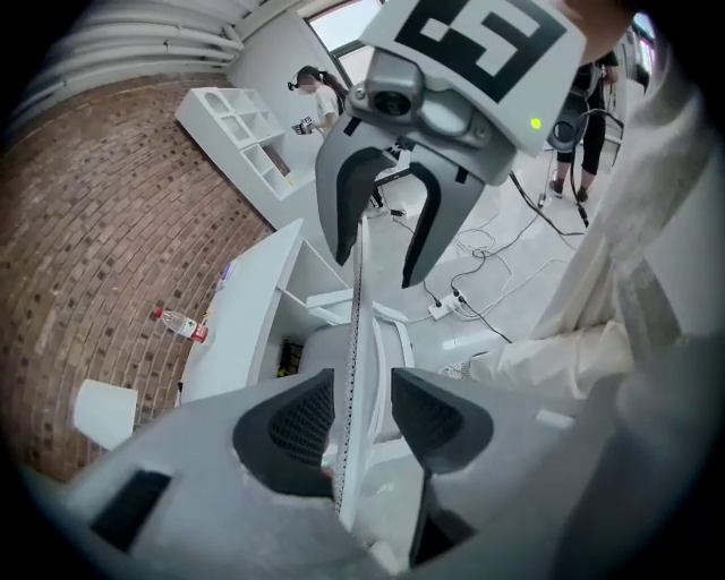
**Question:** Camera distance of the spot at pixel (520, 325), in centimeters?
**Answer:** 70.5 cm.

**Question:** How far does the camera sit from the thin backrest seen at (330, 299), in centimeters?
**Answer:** The depth is 65.9 cm.

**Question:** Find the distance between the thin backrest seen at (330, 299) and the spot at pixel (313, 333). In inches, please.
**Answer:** I get 14.9 in.

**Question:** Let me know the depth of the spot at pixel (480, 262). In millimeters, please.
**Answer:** It's 1004 mm away.

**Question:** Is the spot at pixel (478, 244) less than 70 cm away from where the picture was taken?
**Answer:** nope

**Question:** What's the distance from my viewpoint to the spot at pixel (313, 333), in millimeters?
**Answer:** I'd say 927 mm.

